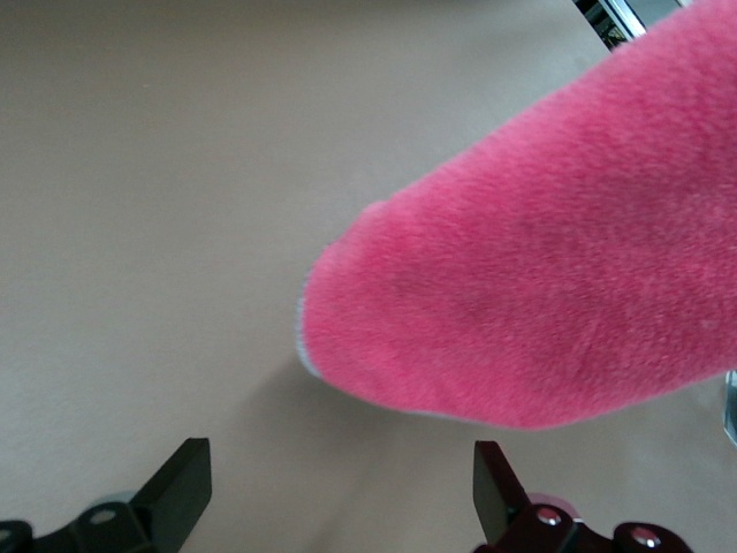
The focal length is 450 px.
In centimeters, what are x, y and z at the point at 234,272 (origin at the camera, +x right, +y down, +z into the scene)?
(-10.8, -0.7, 34.9)

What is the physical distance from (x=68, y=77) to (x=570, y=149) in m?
0.370

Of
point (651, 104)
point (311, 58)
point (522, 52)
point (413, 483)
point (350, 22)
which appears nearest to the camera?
point (651, 104)

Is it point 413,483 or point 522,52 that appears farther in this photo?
point 522,52

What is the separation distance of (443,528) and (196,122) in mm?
398

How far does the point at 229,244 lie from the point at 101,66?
0.178 meters

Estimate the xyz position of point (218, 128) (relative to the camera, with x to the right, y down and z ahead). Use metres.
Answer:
(-0.137, -0.136, 0.395)

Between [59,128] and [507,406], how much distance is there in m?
0.353

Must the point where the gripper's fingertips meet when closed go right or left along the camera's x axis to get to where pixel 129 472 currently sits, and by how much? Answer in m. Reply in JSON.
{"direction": "left", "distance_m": 0.133}

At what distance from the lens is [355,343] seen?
0.218 meters

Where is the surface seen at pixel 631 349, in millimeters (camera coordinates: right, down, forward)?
(102, 27, 174)

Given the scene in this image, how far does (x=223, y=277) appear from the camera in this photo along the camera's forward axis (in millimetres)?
343

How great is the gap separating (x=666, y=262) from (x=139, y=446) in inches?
11.42

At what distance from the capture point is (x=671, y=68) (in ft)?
0.428

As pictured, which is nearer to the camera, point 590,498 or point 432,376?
point 432,376

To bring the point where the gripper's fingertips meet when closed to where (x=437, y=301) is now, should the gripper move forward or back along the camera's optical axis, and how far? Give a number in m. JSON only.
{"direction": "forward", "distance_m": 0.031}

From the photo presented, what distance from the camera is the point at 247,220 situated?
14.72 inches

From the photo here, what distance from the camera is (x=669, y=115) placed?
0.134m

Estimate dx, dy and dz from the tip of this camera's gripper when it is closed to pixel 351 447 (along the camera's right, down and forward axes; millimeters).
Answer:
(-5, 66, 179)

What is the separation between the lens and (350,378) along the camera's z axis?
9.06 inches

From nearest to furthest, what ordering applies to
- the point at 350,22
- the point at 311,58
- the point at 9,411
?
the point at 9,411
the point at 311,58
the point at 350,22

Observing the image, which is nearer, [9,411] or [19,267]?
[9,411]

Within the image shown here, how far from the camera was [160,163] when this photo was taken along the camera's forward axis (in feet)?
1.155

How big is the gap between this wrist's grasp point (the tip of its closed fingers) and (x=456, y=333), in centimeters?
7.2

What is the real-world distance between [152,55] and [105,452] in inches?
12.85

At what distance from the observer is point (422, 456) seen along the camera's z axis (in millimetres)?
374

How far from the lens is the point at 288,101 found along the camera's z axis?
17.97 inches
